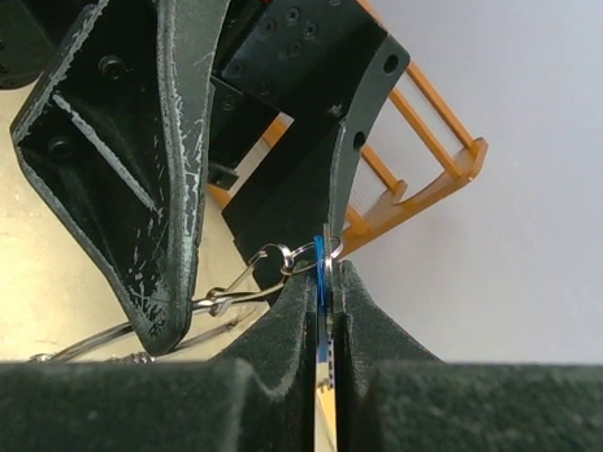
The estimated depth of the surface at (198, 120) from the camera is 13 centimetres.
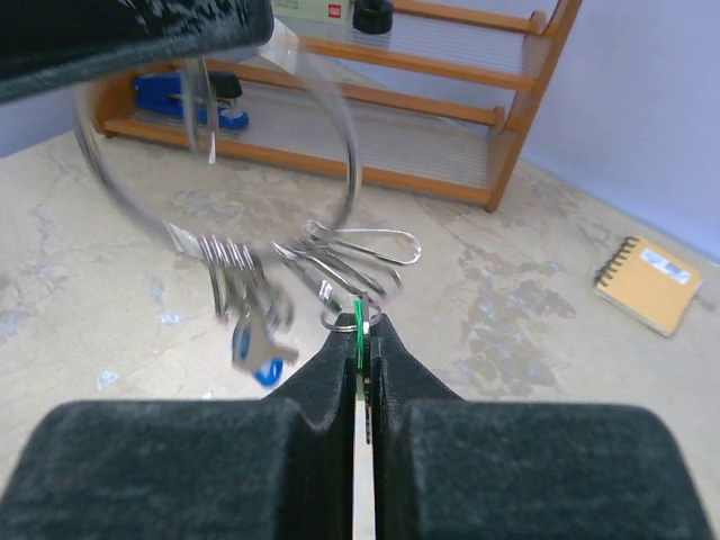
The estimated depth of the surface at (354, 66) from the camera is 70 centimetres.
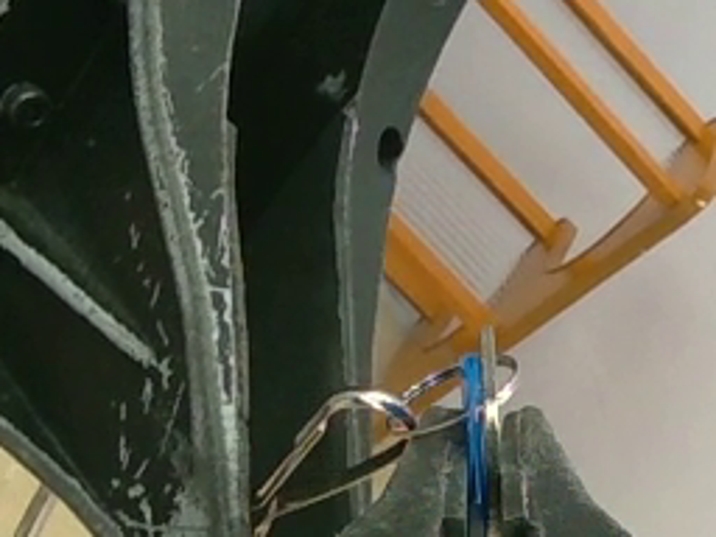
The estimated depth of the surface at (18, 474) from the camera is 57 centimetres.
